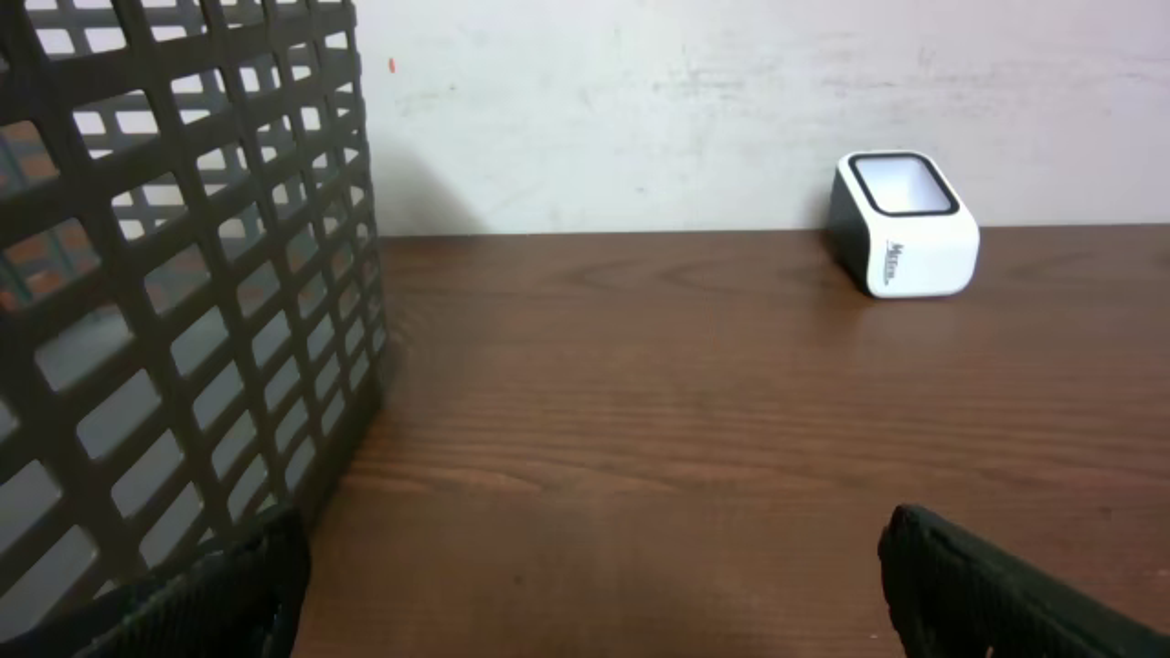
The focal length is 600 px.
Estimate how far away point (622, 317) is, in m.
0.476
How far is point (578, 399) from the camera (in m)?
0.390
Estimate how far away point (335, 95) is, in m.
0.280
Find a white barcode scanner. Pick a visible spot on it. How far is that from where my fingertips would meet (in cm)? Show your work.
Where the fingertips would meet: pixel (584, 540), depth: about 9.5 cm
White barcode scanner: pixel (904, 229), depth: about 45.6 cm
Forward = object depth - fingertip depth = 45.6 - 9.5 = 36.1 cm
Right of the fingertips: about 24.3 cm
Down from the fingertips: about -11.1 cm
Total distance = sqrt(forward^2 + right^2 + down^2) = sqrt(36.1^2 + 24.3^2 + (-11.1)^2) = 44.9 cm
